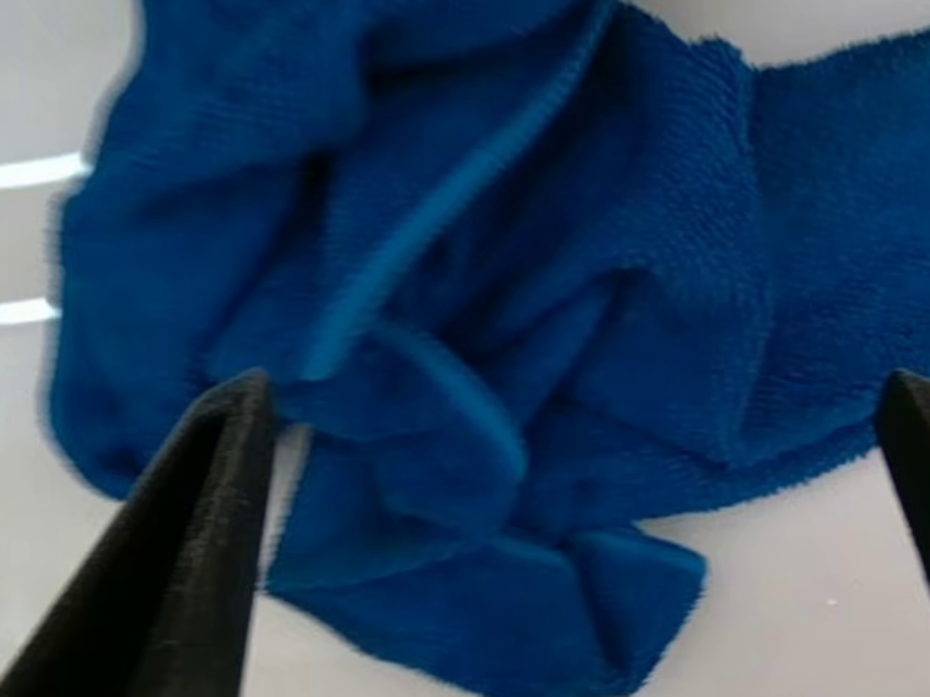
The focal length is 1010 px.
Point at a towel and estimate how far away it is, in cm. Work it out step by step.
Pixel: (577, 251)
Endpoints: (471, 689), (654, 18)
Size in pixels = sqrt((654 - 471)**2 + (689 - 18)**2) = 696 px
Actual size ~ 14.0 cm
Distance from the camera = focal length * actual size / size in pixels = 1010 * 14.0 / 696 = 20.3 cm
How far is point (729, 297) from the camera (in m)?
0.196
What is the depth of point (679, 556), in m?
0.209
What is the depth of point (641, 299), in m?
0.201
